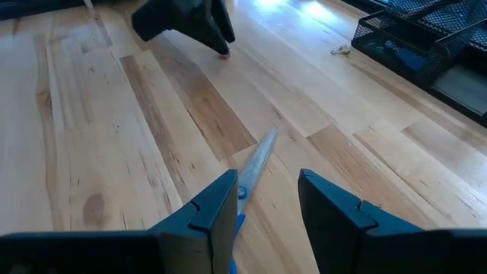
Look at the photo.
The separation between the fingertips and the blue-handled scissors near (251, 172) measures 0.11 meters.
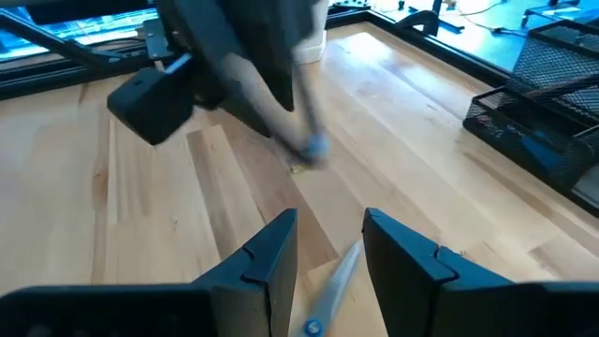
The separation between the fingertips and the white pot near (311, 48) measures 0.43 meters.
